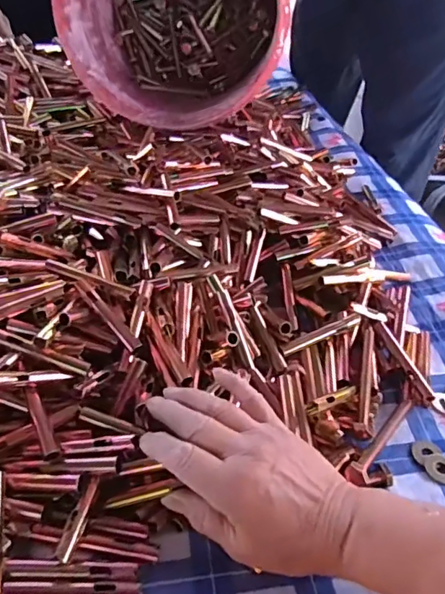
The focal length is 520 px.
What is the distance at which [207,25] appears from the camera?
0.73 meters

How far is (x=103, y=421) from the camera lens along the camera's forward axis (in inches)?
15.28

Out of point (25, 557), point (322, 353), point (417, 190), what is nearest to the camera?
point (25, 557)

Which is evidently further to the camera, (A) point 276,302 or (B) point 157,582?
(A) point 276,302

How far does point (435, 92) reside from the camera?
81.4 cm

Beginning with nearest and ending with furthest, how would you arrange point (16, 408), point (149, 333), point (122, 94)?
point (16, 408), point (149, 333), point (122, 94)

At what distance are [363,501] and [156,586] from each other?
141 mm

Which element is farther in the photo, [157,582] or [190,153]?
[190,153]

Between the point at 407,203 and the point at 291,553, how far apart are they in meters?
0.52

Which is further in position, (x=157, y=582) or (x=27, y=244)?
(x=27, y=244)

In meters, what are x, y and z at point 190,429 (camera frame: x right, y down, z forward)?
(-0.022, 0.087, 0.353)

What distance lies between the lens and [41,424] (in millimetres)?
374

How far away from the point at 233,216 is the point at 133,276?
0.14m

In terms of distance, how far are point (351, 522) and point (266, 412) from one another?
85mm

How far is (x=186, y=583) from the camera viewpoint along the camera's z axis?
35.1 cm

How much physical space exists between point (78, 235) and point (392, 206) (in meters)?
0.42

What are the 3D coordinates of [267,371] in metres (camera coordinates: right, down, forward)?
(0.039, 0.064, 0.463)

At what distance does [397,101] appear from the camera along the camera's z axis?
863 millimetres

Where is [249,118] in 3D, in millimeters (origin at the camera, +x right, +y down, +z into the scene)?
(42, -280, 792)

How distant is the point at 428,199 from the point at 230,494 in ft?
4.09

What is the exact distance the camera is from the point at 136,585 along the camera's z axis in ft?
1.10

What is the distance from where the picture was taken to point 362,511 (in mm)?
328

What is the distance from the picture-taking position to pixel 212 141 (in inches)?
28.02
